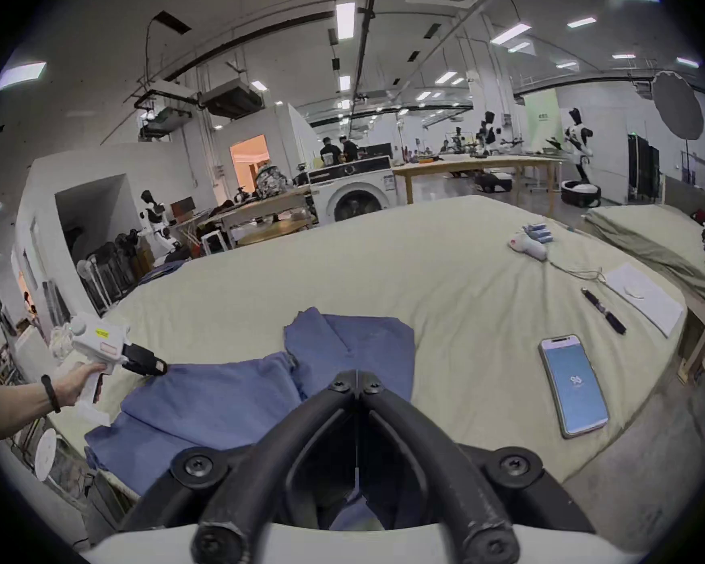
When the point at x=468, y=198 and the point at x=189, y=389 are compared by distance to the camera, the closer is the point at x=189, y=389.
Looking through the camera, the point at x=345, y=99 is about 6.62 metres away.
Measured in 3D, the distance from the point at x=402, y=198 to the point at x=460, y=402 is 1.60 metres.
